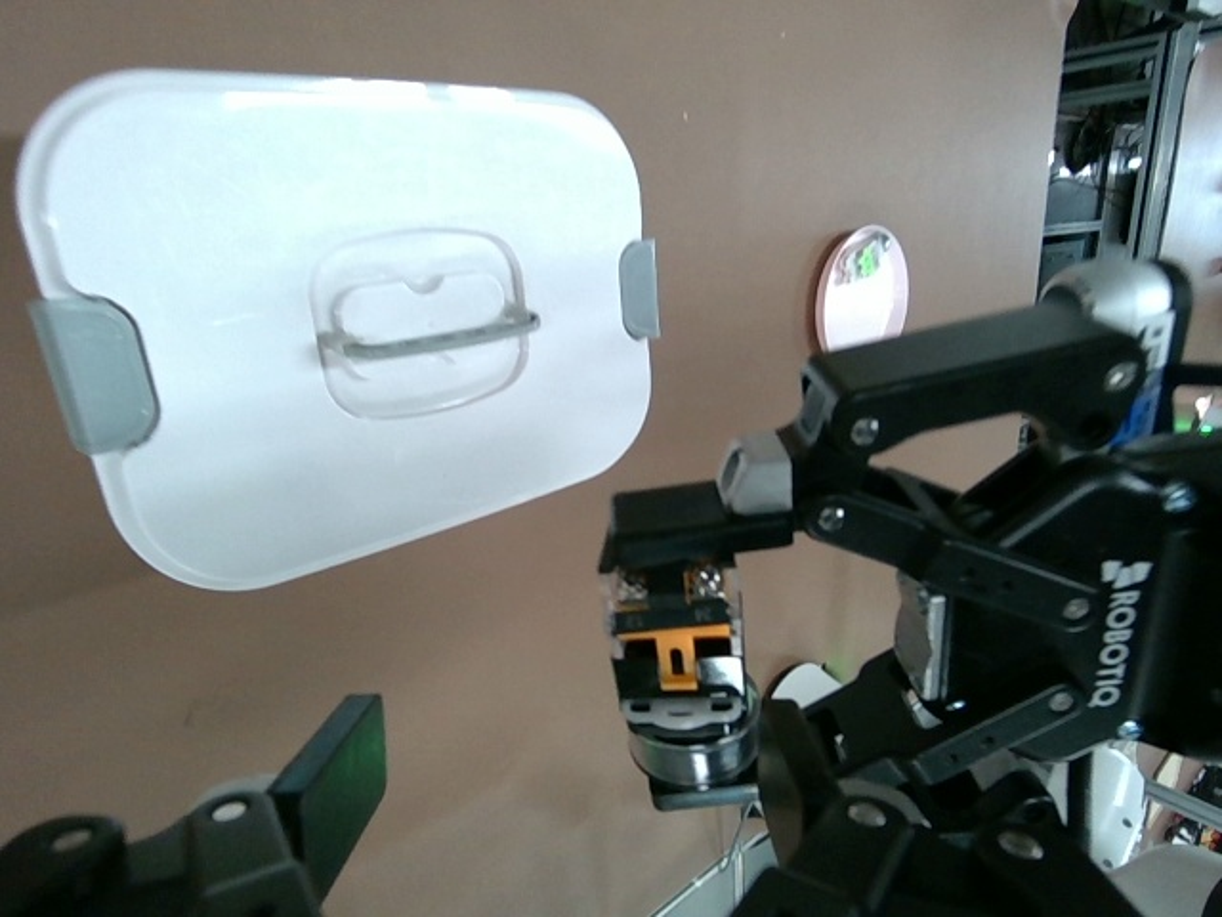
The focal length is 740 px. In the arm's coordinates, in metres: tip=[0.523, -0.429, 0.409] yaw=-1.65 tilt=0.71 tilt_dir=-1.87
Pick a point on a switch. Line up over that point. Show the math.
Switch: pixel (673, 660)
Where the gripper would land: (250, 505)
Error right in the image: about 0.017 m
Error up in the image: about 0.021 m (as if seen from straight overhead; perspective puts the point's pixel below the landing spot)
Image right, in the arm's axes = (cos(yaw), sin(yaw)) = (cos(-1.65), sin(-1.65)) = (-0.079, -0.997)
Image up, in the arm's axes = (-sin(yaw), cos(yaw)) = (0.997, -0.079)
Move = error right * image right + error up * image up = 0.017 * (-0.079, -0.997) + 0.021 * (0.997, -0.079) = (0.020, -0.019) m
New position = tip + move = (0.523, -0.429) + (0.020, -0.019) = (0.543, -0.448) m
Length of the move = sqrt(0.020^2 + (-0.019)^2) = 0.028 m
Lined up already (within 0.02 m)? 0.028 >= 0.02, so no
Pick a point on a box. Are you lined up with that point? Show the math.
Box: pixel (344, 318)
Where the gripper would land: (250, 505)
Error right in the image: about 0.054 m
Error up in the image: about 0.088 m
Image right, in the arm's axes = (cos(yaw), sin(yaw)) = (cos(-1.65), sin(-1.65)) = (-0.079, -0.997)
Image up, in the arm's axes = (-sin(yaw), cos(yaw)) = (0.997, -0.079)
Move = error right * image right + error up * image up = 0.054 * (-0.079, -0.997) + 0.088 * (0.997, -0.079) = (0.083, -0.061) m
New position = tip + move = (0.523, -0.429) + (0.083, -0.061) = (0.606, -0.490) m
Length of the move = sqrt(0.083^2 + (-0.061)^2) = 0.103 m
Lined up (within 0.02 m)? 0.103 >= 0.02, so no
